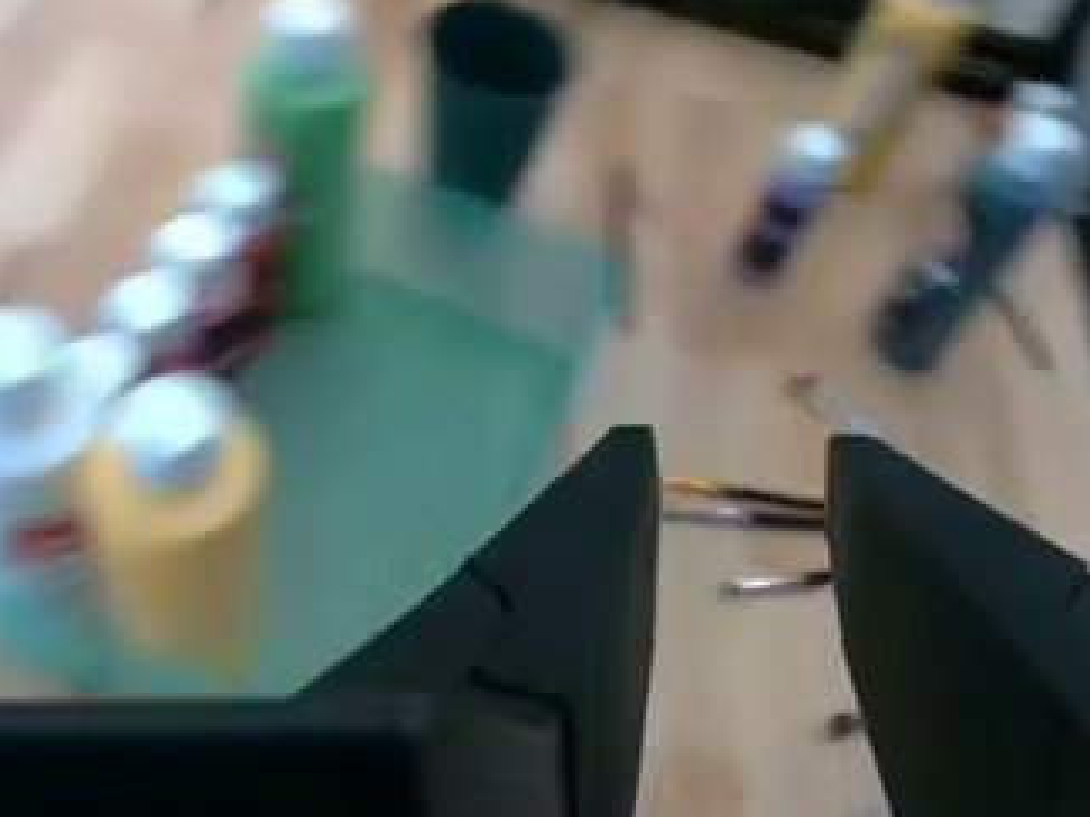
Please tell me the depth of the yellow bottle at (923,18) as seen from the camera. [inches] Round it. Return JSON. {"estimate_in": 24}
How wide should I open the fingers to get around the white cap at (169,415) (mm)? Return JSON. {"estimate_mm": 29}
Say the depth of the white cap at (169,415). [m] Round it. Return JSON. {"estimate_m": 0.30}
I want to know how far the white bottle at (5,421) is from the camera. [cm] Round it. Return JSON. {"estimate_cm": 30}
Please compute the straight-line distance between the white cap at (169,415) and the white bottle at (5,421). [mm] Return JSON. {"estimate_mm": 46}
